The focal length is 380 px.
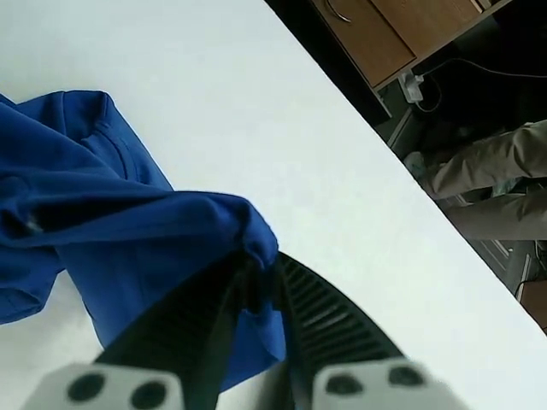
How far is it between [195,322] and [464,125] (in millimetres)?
1881

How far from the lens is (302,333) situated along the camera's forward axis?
3.71 inches

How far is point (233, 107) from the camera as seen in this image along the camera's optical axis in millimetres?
316

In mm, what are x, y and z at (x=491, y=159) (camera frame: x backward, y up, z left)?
(-1112, 132, -602)

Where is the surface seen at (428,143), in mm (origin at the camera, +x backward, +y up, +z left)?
(-1733, 280, -656)

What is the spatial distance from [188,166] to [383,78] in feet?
3.259

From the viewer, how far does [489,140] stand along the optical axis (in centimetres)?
113.5

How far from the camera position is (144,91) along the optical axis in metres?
0.279

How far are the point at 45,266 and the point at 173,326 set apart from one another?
14.1 cm

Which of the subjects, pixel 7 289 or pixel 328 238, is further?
pixel 328 238

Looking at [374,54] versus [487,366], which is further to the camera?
[374,54]

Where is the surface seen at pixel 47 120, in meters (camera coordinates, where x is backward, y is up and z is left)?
(-0.228, 0.050, 0.139)

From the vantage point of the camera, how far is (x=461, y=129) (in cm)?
176.2

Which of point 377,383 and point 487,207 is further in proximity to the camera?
point 487,207

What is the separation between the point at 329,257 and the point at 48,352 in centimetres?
20.6

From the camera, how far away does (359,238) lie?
34.8cm

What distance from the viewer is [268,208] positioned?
307mm

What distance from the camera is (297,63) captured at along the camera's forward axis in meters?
0.368

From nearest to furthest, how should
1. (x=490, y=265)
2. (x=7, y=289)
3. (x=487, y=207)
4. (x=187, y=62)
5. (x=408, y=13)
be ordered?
(x=7, y=289), (x=187, y=62), (x=408, y=13), (x=487, y=207), (x=490, y=265)

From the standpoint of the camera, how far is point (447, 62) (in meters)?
1.589

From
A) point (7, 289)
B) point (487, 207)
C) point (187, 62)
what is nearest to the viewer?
point (7, 289)

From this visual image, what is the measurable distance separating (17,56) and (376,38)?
992mm

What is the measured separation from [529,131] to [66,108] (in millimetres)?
1118
